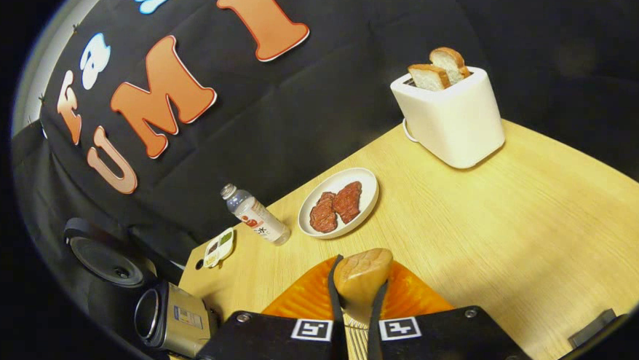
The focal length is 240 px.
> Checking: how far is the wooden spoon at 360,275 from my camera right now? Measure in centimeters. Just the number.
10.5
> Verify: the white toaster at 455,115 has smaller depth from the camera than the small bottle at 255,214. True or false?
True
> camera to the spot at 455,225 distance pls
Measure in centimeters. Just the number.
29.6
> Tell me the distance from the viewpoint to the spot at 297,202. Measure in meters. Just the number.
0.667
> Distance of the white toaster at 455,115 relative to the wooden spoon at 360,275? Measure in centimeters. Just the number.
30.0
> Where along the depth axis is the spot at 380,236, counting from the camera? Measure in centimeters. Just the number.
37.9
